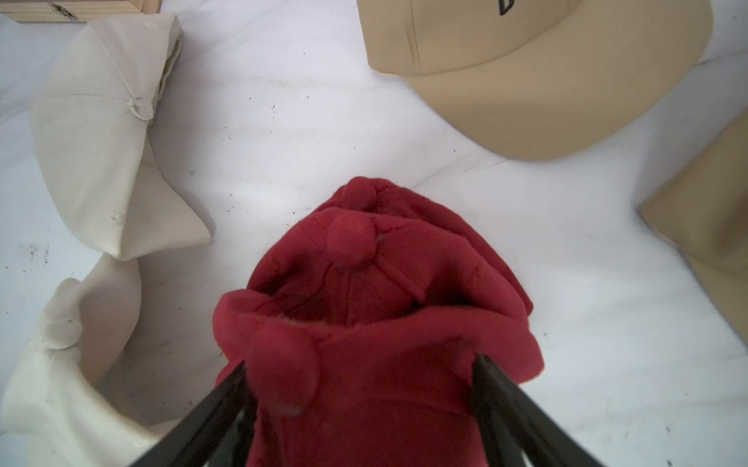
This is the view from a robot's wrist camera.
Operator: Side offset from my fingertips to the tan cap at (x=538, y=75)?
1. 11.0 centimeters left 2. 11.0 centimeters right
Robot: 2
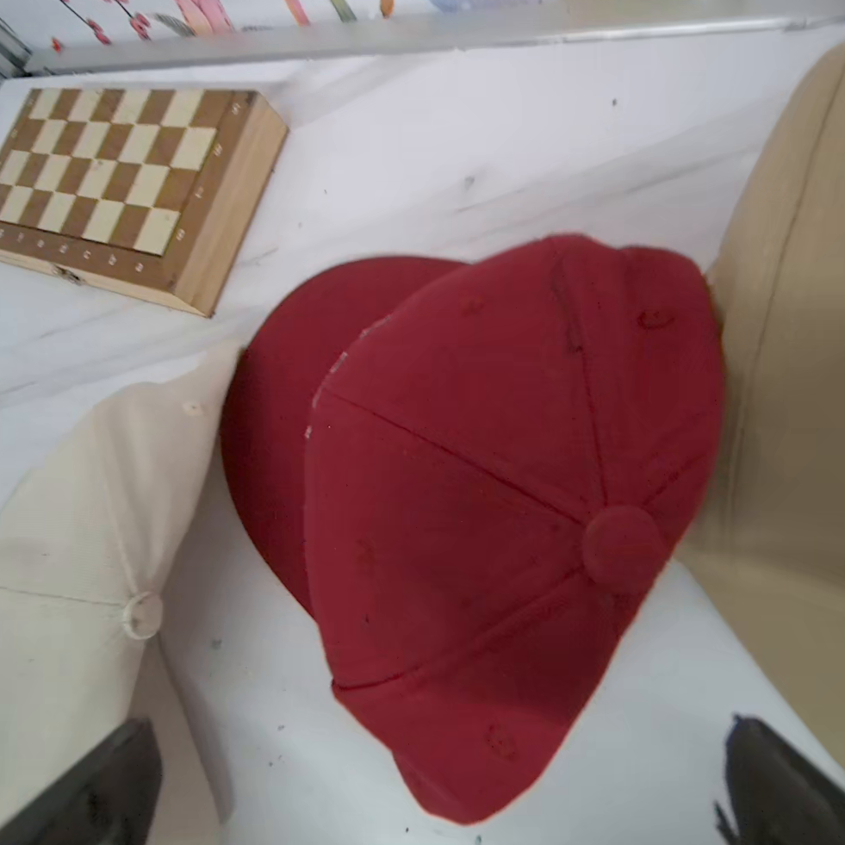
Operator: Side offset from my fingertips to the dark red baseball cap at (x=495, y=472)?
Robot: 1.1 centimeters right.
